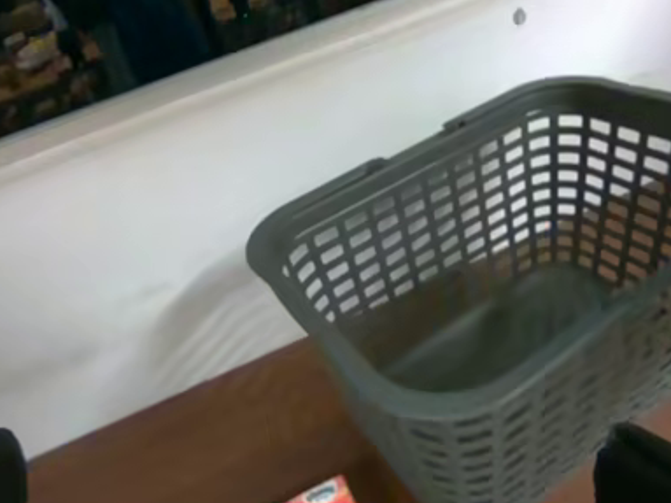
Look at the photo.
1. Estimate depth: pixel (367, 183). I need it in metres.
~0.577 metres
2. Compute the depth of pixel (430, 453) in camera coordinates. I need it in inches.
~16.5 inches
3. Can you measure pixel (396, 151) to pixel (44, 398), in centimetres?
~54.0 centimetres
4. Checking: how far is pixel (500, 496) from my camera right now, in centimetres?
~46.5 centimetres
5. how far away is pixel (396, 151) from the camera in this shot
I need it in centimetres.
~71.3 centimetres
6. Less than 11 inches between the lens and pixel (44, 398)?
no
